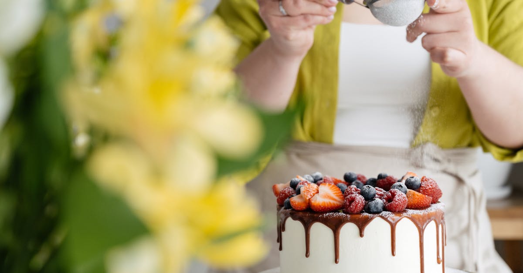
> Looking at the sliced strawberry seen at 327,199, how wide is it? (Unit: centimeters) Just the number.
3.0
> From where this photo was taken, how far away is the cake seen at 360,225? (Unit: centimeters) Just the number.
85.1
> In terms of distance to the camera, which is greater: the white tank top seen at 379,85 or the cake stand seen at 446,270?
white tank top
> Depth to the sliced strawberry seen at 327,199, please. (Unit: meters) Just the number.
0.867
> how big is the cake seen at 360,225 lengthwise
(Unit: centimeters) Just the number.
17.5
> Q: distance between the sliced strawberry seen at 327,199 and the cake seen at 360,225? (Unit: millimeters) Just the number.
45
